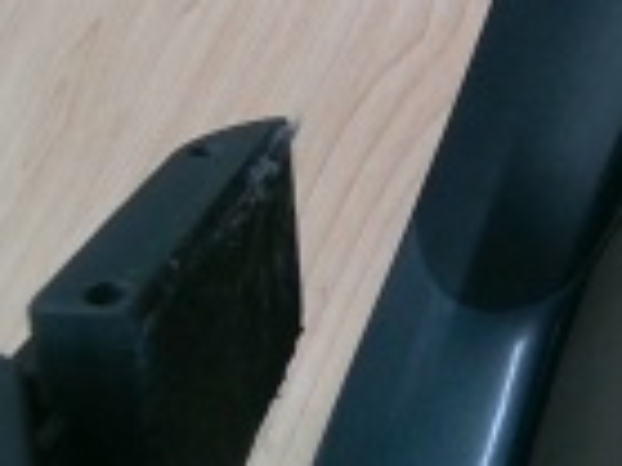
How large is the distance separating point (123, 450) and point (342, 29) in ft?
0.748

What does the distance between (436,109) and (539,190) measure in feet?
0.485

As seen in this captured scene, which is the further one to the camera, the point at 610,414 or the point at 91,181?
the point at 91,181

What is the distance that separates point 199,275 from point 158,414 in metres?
0.011

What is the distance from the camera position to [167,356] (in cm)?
7.7

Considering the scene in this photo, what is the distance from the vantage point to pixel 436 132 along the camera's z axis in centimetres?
25.5

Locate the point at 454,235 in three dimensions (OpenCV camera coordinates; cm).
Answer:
(1.8, 0.0, 12.0)

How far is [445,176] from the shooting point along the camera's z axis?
0.401 feet

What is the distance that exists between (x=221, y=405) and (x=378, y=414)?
4.1 cm

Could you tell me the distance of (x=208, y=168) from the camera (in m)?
0.095

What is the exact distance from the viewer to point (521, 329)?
11.3 cm

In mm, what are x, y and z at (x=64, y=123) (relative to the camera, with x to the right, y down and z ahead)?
(-88, -41, 380)

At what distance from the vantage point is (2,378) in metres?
0.074

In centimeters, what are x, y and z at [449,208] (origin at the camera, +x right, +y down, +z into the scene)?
(1.8, -0.3, 12.1)

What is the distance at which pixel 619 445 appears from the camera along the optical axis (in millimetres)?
124

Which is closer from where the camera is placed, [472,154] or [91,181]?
[472,154]

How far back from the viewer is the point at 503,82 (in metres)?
0.117

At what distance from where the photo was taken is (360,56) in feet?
0.926

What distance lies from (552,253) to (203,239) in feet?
0.150

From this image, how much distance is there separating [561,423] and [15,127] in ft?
1.075
